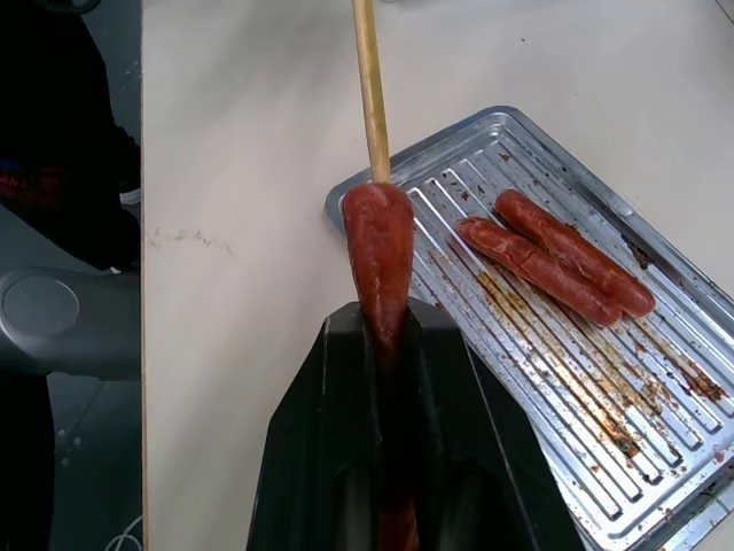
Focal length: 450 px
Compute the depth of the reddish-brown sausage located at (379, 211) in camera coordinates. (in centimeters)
9.3 cm
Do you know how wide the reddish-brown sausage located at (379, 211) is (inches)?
0.5 in
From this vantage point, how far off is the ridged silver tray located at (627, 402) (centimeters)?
21.1 cm
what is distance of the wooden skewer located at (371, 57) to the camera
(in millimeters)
110 mm
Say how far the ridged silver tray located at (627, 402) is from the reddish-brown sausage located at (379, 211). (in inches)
7.3 in
